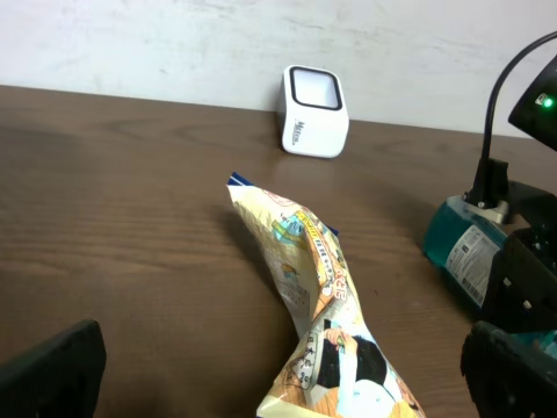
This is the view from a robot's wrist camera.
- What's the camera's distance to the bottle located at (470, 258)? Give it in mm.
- 327 millimetres.
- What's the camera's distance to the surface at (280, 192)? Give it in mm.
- 438 millimetres.
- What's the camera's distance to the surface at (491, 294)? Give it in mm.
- 304 millimetres.
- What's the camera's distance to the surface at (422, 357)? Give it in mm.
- 293 millimetres.
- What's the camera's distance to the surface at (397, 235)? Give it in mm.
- 419 millimetres.
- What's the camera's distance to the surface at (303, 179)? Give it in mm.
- 471 millimetres.
